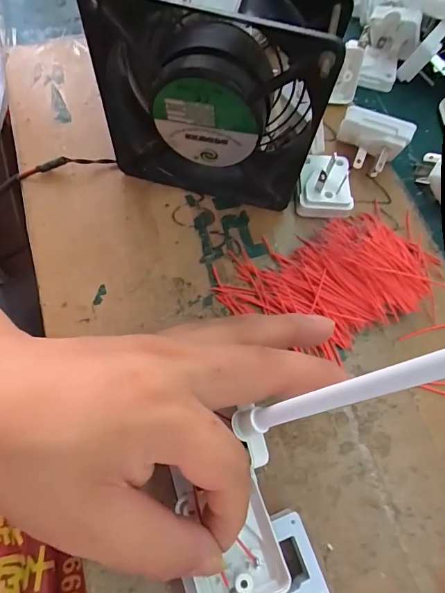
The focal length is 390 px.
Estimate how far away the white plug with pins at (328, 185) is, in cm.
26.6
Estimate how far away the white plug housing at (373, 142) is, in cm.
27.4
